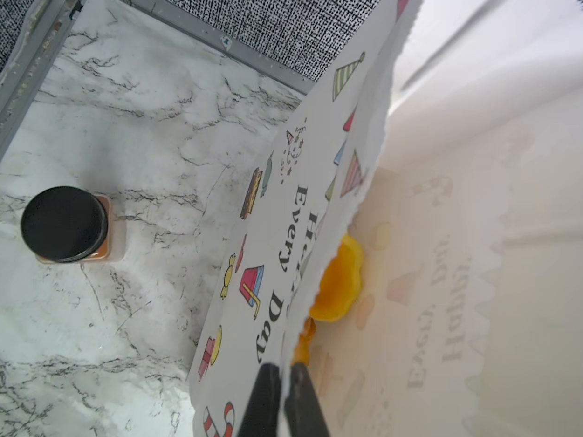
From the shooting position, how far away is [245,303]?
153 millimetres

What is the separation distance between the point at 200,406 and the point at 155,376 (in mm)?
127

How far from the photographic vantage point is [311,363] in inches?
8.45

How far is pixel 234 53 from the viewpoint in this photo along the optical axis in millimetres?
358

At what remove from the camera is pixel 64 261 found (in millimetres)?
179

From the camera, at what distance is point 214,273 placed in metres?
0.309

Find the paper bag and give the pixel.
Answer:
(255, 230)

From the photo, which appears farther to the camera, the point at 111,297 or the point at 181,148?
the point at 181,148

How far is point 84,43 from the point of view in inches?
11.31

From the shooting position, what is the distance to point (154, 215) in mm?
292

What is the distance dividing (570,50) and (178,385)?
12.99 inches

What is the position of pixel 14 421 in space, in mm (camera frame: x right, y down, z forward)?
(-216, 147, 239)

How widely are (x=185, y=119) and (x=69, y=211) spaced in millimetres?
165

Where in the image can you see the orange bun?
[337, 283]

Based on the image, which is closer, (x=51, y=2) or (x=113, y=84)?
(x=113, y=84)

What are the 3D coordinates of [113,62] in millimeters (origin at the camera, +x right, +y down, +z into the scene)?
(-179, -147, 295)

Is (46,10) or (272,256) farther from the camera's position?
(46,10)

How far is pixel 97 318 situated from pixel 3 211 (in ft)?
0.380

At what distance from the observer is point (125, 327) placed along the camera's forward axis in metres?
0.274
